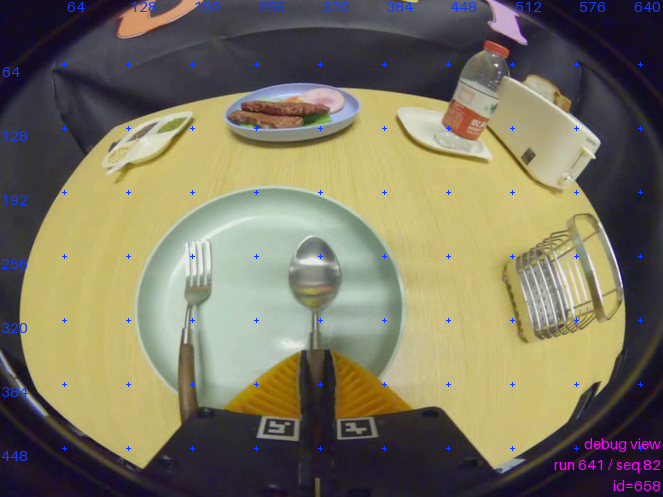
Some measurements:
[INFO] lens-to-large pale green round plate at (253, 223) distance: 20 cm.
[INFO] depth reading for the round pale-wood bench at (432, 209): 24 cm.
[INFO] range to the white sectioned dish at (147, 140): 28 cm.
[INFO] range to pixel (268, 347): 15 cm.
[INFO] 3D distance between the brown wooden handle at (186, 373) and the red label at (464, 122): 42 cm.
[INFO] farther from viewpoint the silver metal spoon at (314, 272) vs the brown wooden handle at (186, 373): The silver metal spoon.
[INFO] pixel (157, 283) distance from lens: 16 cm.
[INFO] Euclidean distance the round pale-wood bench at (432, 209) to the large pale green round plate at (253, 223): 18 cm.
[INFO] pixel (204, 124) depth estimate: 33 cm.
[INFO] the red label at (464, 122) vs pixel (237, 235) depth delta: 4 cm.
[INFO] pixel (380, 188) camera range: 25 cm.
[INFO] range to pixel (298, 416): 7 cm.
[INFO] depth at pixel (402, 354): 16 cm.
